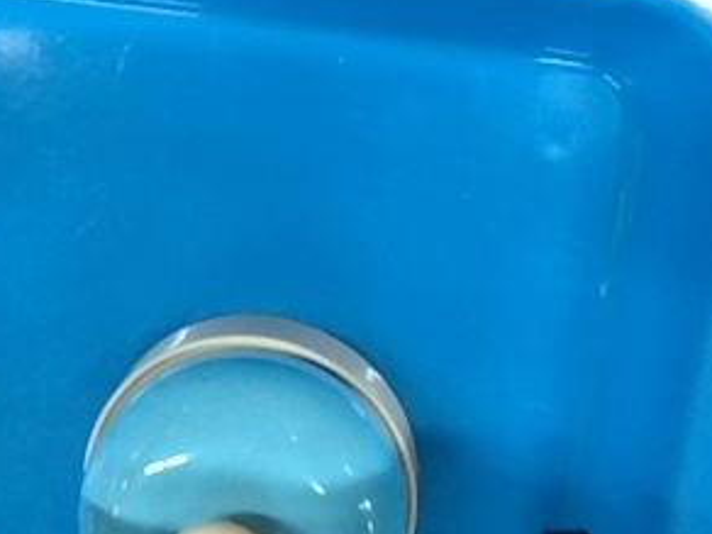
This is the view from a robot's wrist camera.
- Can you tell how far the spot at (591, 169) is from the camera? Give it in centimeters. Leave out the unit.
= 17.6
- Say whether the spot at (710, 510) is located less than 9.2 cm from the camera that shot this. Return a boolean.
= false
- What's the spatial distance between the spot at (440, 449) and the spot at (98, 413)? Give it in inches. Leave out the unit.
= 2.7
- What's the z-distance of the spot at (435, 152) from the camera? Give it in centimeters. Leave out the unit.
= 17.7
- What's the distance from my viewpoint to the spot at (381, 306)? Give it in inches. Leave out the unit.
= 7.2
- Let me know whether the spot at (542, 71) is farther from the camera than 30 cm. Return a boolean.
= false
